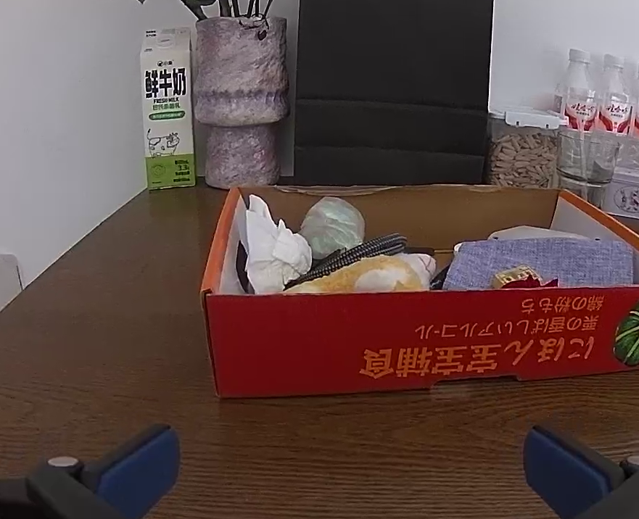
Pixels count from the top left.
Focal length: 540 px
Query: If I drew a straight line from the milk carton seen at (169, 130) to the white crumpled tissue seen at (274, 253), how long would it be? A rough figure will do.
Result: roughly 455 mm
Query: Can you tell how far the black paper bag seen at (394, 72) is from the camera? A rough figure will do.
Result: roughly 672 mm
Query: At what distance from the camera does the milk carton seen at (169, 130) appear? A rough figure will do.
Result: roughly 740 mm
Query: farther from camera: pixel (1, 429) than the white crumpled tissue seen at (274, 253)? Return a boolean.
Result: false
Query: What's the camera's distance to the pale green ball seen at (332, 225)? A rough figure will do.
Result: roughly 457 mm
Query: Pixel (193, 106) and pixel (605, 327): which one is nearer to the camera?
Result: pixel (605, 327)
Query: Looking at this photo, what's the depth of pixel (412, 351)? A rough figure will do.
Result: roughly 309 mm
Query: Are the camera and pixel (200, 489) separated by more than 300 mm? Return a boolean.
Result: false
